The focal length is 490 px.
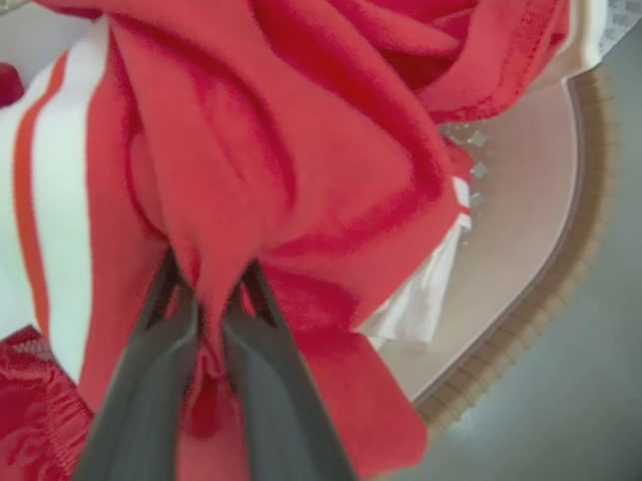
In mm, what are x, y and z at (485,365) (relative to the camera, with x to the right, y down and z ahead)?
(47, 37, 160)

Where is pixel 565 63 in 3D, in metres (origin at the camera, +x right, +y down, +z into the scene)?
(0.077, -0.057, 0.172)

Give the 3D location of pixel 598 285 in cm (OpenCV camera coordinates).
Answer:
(19.8, 3.2, 40.8)

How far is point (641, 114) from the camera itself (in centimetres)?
40.7

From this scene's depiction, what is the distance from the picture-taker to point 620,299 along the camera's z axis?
0.416m

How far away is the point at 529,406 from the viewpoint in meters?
0.391

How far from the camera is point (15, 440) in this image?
141 mm

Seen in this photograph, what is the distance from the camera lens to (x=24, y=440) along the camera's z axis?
141mm

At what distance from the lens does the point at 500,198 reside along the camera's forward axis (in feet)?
0.655

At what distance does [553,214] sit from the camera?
18.1 cm

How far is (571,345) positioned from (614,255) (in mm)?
74

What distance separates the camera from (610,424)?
417 mm

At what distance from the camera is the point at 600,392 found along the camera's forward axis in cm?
41.2
